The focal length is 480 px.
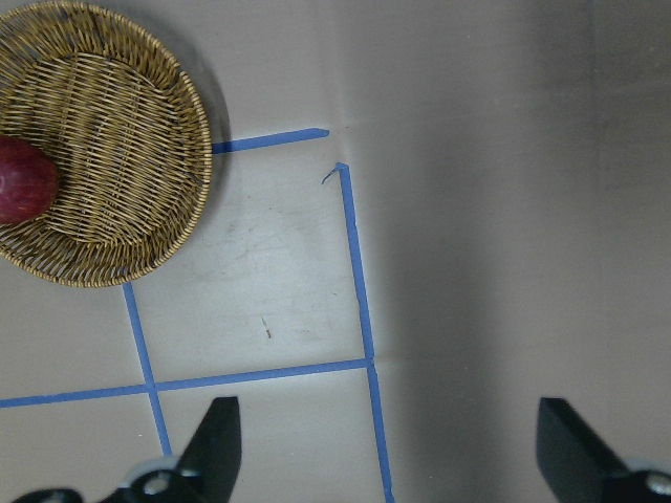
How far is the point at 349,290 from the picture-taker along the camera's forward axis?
489mm

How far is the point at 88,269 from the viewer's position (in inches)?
18.59

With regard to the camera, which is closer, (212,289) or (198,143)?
(198,143)

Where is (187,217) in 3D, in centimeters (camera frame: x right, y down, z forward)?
(-14.1, -3.1, 44.7)

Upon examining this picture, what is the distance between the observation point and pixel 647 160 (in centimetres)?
45.3

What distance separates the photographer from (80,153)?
46.7cm

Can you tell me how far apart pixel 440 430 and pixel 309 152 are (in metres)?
0.319

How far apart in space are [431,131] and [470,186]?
0.064 m

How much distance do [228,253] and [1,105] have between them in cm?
25.1

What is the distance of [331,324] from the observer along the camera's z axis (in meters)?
0.496

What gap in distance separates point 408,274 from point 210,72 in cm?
27.0

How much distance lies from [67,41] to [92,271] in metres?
0.213

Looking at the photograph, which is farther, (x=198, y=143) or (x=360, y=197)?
(x=360, y=197)

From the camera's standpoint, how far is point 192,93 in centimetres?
41.8

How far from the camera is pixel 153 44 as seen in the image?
41.3 centimetres

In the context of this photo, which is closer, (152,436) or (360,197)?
(360,197)

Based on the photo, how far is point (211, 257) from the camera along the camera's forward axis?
48.7 cm

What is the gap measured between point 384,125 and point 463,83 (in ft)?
0.267

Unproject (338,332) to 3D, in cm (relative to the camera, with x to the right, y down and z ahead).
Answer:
(-0.2, 8.4, 49.7)

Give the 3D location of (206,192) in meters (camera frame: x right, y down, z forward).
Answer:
(-0.120, -0.052, 0.433)

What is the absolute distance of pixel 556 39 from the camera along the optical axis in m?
0.435
